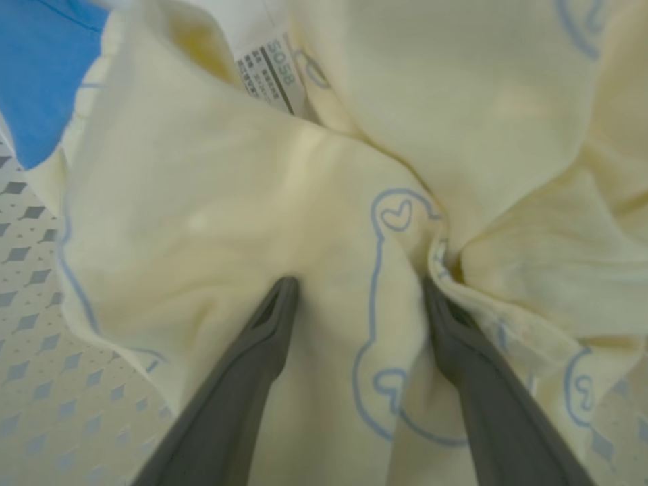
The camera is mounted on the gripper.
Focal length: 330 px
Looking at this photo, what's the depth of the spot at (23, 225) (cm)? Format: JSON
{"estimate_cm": 14.6}
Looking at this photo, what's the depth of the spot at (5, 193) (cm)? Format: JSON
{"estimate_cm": 14.2}
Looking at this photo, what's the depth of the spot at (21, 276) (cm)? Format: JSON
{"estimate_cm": 14.3}
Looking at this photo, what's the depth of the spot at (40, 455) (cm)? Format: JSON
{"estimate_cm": 13.0}
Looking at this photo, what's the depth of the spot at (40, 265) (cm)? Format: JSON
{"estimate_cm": 14.8}
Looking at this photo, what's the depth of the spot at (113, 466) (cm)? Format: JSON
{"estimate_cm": 14.0}
